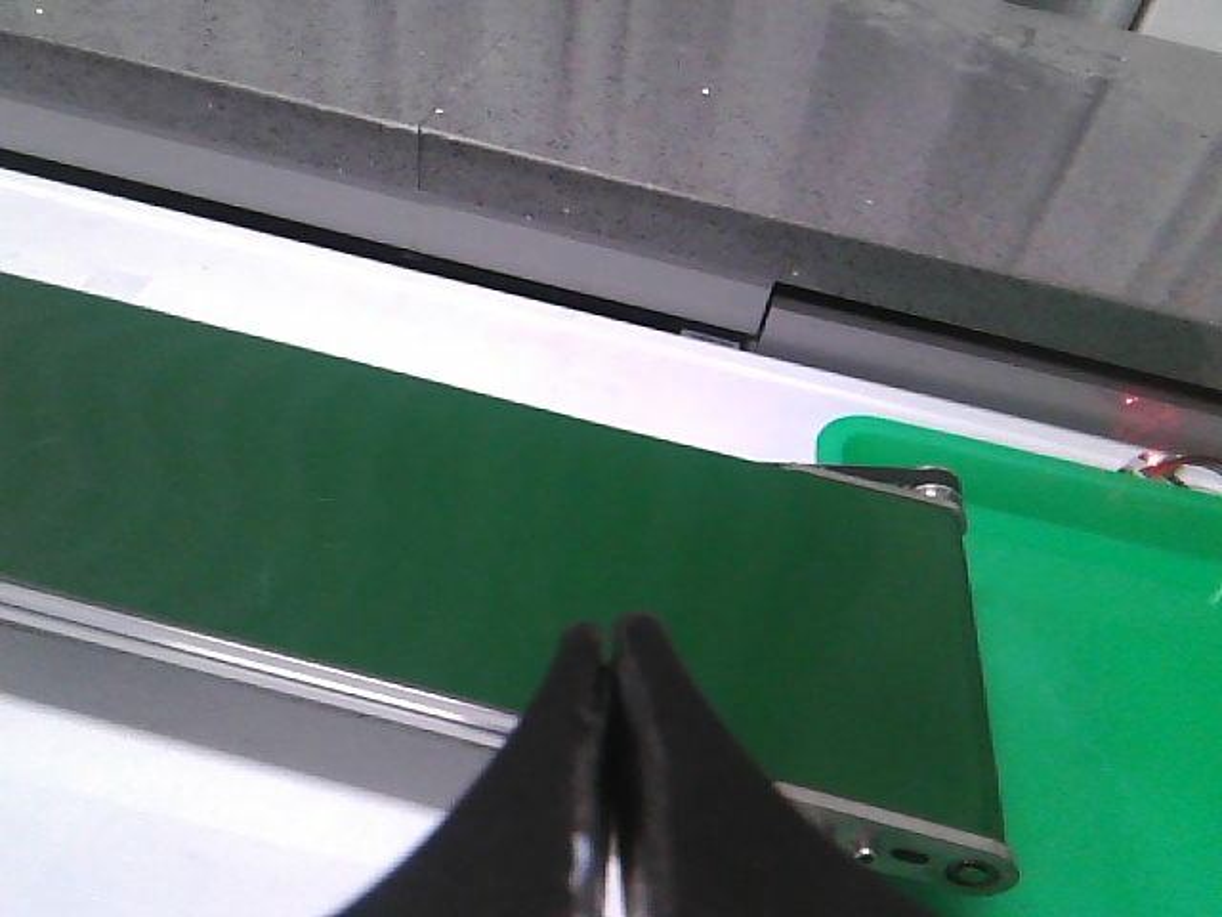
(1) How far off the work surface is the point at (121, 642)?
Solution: It's 5.4 centimeters up.
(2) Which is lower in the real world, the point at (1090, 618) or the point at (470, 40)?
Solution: The point at (1090, 618) is lower.
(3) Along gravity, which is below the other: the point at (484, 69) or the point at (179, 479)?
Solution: The point at (179, 479) is lower.
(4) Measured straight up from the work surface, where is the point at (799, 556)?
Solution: It's 6.6 centimeters up.
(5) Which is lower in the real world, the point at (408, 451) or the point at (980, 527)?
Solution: The point at (980, 527) is lower.
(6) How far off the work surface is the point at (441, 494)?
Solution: It's 6.5 centimeters up.
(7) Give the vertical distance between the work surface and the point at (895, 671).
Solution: It's 6.6 centimeters up.
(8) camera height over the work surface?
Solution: The camera is at 32.6 centimeters.
